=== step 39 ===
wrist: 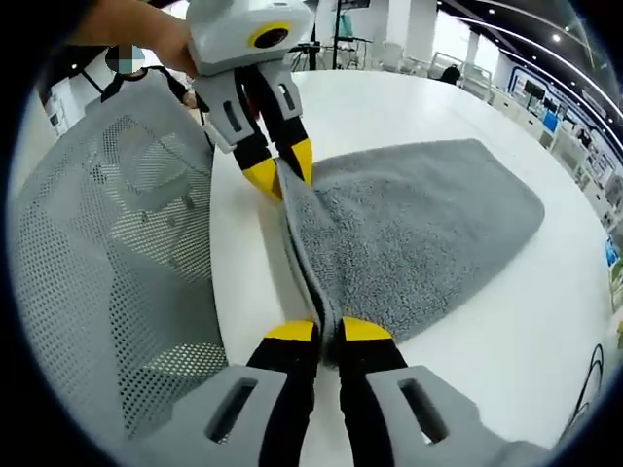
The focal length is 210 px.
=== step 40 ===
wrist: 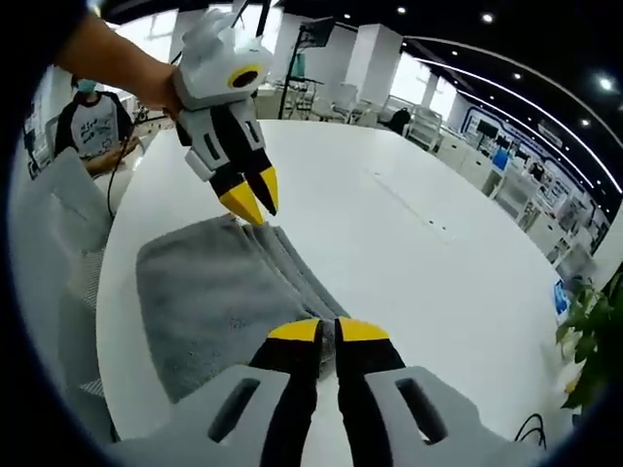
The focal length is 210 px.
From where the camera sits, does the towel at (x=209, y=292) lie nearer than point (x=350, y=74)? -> Yes.
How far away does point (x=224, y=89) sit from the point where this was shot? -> 12.6cm.
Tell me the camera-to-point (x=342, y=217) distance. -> 34.3cm.
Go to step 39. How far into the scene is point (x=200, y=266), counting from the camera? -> 15.0cm.
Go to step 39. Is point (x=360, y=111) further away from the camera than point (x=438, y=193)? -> Yes.
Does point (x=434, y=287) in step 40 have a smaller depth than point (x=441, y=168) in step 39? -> No.
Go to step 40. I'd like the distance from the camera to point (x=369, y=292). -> 24.2cm.
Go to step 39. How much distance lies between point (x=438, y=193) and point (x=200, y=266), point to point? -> 24.1cm.
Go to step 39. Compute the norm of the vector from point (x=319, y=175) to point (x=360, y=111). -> 22.9cm.
